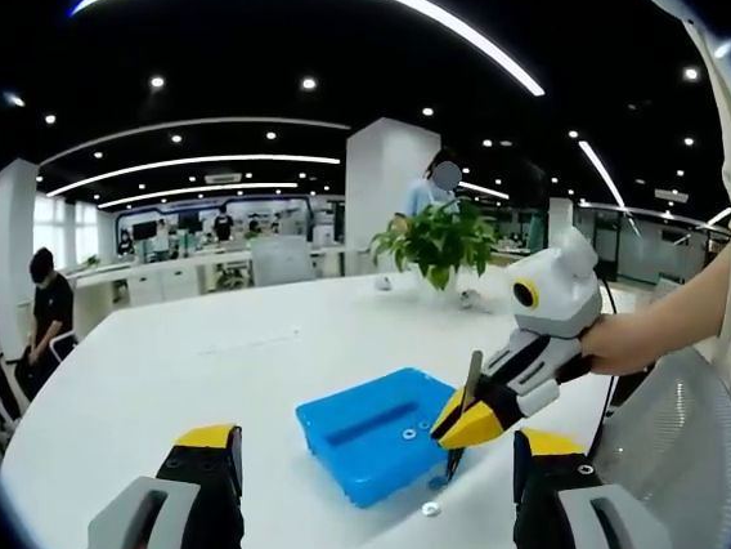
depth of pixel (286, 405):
33.7 centimeters
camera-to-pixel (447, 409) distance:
19.8 centimeters
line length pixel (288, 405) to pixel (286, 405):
0.4 centimeters
